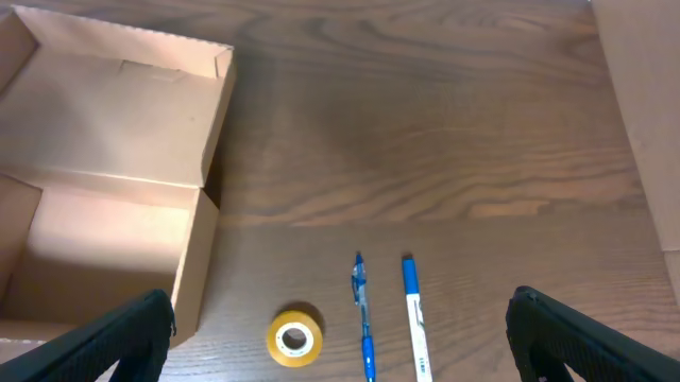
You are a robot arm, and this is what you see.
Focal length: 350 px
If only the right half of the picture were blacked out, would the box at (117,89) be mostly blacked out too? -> no
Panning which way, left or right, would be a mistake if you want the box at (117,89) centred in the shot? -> right
